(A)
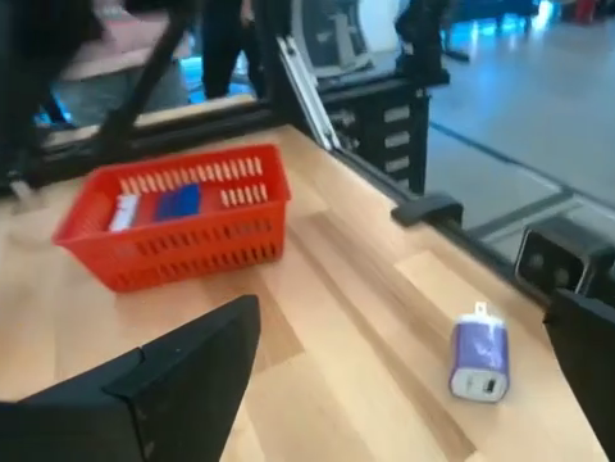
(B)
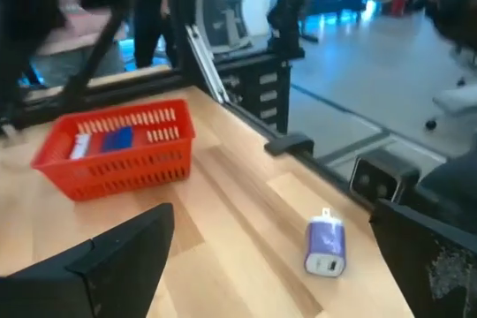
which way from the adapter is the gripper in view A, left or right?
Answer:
left
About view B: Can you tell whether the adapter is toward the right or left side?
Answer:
right
